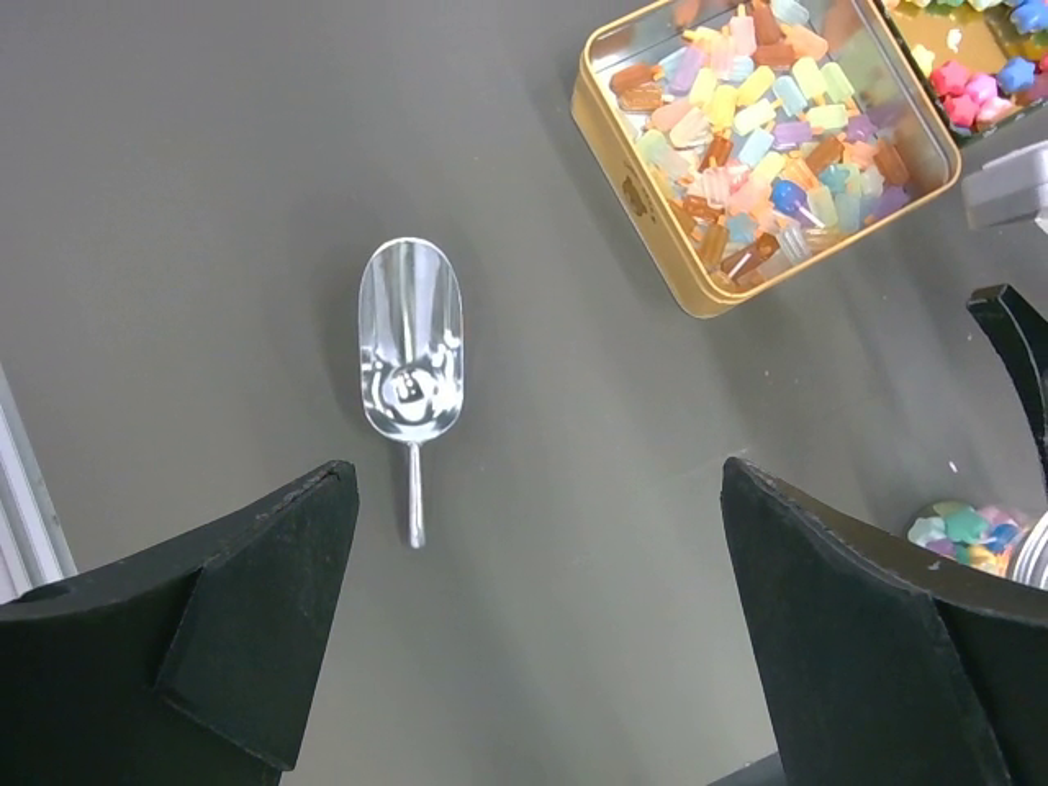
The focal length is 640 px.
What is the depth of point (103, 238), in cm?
40.0
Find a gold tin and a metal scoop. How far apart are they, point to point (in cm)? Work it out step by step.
Gold tin: pixel (642, 36), depth ≈ 41.9 cm
Metal scoop: pixel (410, 318), depth ≈ 35.9 cm
Gap across the image ≈ 23.9 cm
Depth gap = 41.9 − 35.9 = 6.0 cm
Distance = √(gap across the image² + depth gap²) = √(23.9² + 6.0²) = 24.6 cm
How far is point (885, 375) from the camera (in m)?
0.430
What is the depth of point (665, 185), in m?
0.421
